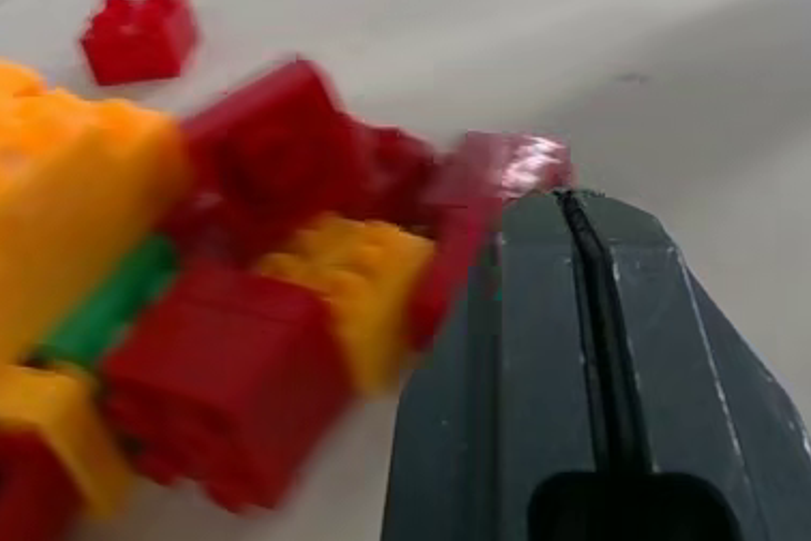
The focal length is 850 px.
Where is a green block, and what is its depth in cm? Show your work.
Pixel: (104, 305)
Endpoints: (60, 364), (168, 242)
Span in the image = √((168 − 60)² + (364 − 242)²) = 163 px
Real span ≈ 3.3 cm
Depth = focal length × real span / span in the image = 850 × 3.3 / 163 = 17.2 cm
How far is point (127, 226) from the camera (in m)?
0.176
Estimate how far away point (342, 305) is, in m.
0.170
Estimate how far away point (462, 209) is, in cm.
19.6
